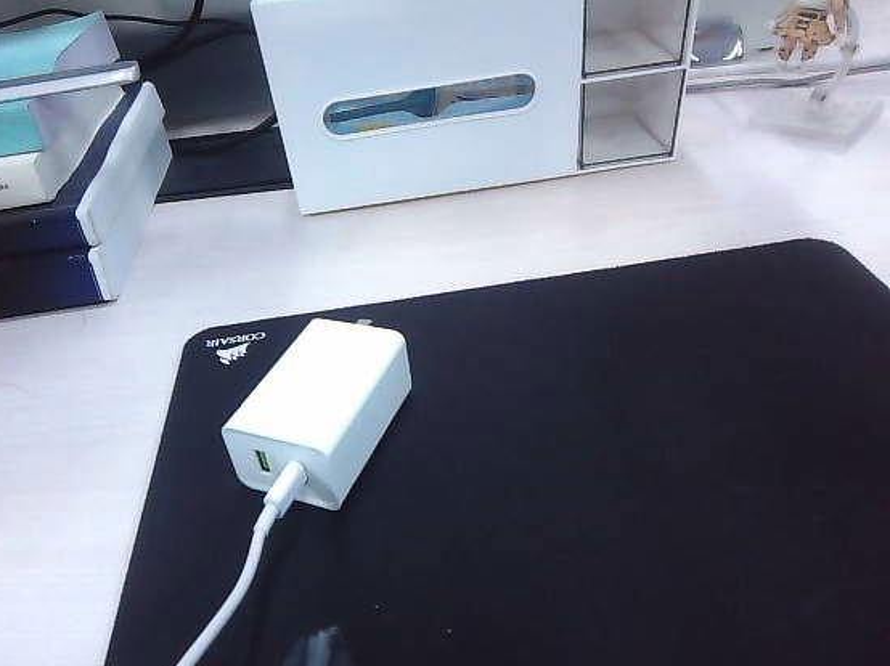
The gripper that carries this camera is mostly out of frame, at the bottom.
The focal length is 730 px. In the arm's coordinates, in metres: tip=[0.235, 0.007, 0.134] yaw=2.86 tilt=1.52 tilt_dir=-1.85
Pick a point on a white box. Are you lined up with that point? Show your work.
White box: pixel (415, 85)
Going straight down, the gripper lands: below the image
Error right in the image ≈ 0.015 m
Error up in the image ≈ 0.363 m
Image right, in the arm's axes = (cos(yaw), sin(yaw)) = (cos(2.86), sin(2.86)) = (-0.961, 0.278)
Image up, in the arm's axes = (-sin(yaw), cos(yaw)) = (-0.278, -0.961)
Move = error right × image right + error up × image up = 0.015 × (-0.961, 0.278) + 0.363 × (-0.278, -0.961) = (-0.115, -0.345) m
Goal = tip + move = (0.235, 0.007) + (-0.115, -0.345) = (0.120, -0.338) m
Distance to move = √((-0.115)² + (-0.345)²) = 0.364 m
Lined up (within 0.02 m)? 0.364 ≥ 0.02, so no
